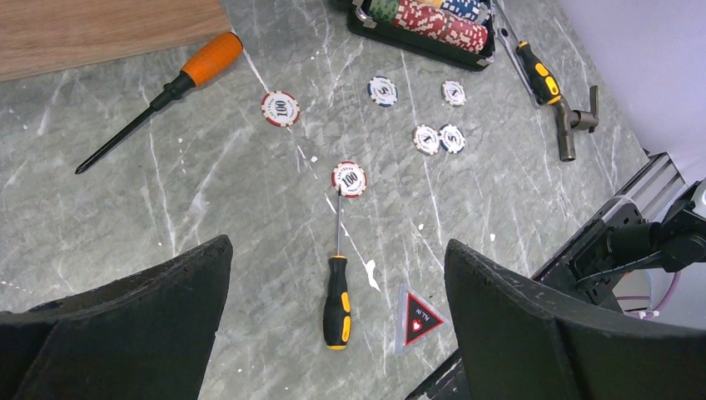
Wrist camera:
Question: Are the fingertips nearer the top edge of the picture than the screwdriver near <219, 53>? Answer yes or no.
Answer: no

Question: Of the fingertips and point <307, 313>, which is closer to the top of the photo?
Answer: the fingertips

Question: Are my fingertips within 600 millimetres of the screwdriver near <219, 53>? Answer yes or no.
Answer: yes

